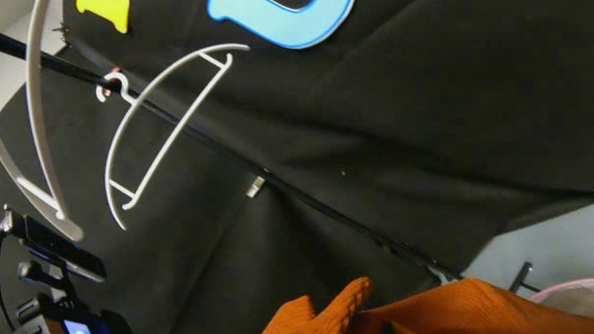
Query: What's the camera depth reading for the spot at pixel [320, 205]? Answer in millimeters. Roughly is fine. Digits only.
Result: 1070
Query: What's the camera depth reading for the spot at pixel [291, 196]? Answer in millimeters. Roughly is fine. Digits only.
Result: 1066
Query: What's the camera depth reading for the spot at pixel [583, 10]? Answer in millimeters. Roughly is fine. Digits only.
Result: 262
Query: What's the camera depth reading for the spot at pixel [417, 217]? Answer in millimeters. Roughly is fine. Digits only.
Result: 1042
